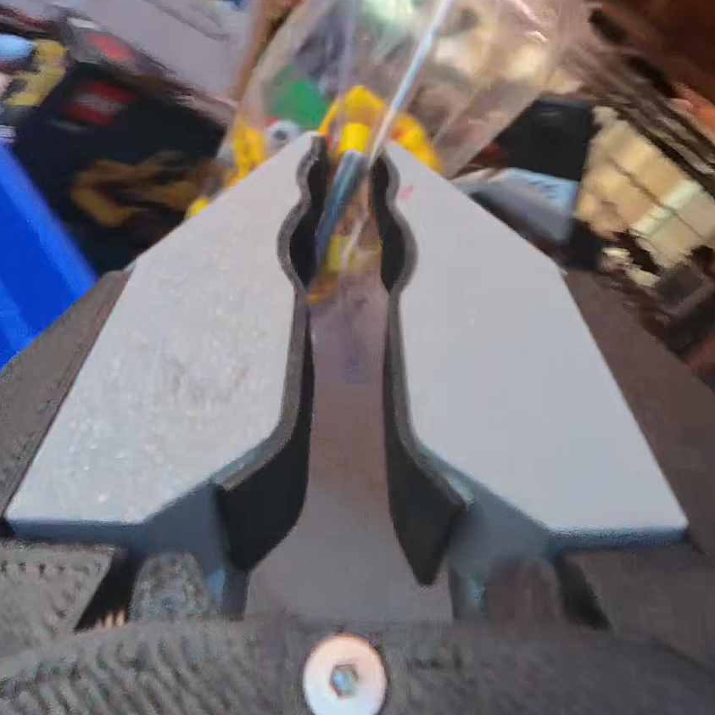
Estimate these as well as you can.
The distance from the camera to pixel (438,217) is 0.104 m.
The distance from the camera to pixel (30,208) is 0.195 m.
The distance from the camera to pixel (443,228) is 0.101 m.
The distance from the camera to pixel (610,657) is 0.058 m.
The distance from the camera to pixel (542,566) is 0.068 m.
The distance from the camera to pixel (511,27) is 0.131 m.
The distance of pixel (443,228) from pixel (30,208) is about 0.147 m.
